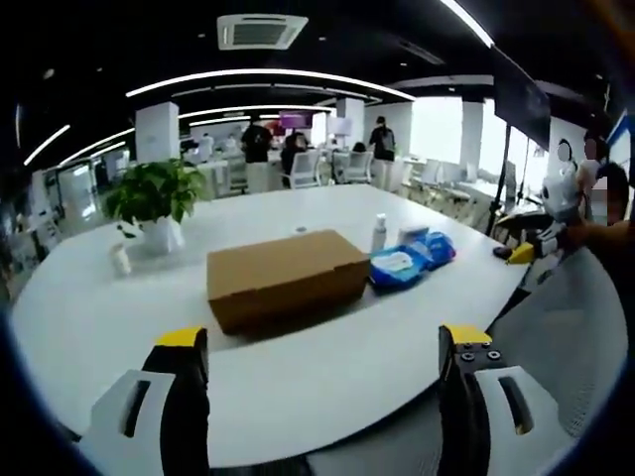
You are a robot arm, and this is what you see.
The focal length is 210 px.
Ranking the spot at pixel (376, 200) and the spot at pixel (284, 390) by depth, the farther comes out as the spot at pixel (376, 200).
The offset in depth of the spot at pixel (238, 169) relative to the spot at pixel (170, 326) is 259.1 centimetres.
Comparing the spot at pixel (272, 187) with the spot at pixel (243, 309), the nearer to the camera is the spot at pixel (243, 309).
The estimated depth of the spot at pixel (204, 179) from the camera is 63.6 centimetres.
As the crow flies, the spot at pixel (272, 187) to the spot at pixel (243, 309) is 293.3 centimetres.
Taking depth into account, the spot at pixel (284, 390) and the spot at pixel (238, 169) are 319.2 centimetres apart.
